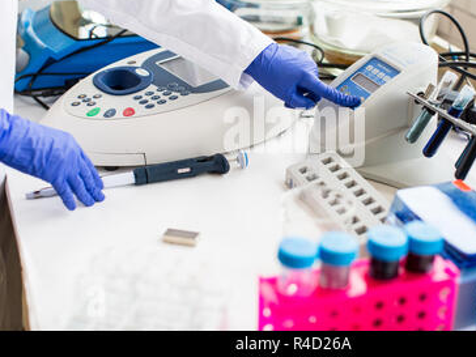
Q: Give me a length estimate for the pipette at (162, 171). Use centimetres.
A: 29
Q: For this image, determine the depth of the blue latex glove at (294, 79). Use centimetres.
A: 139
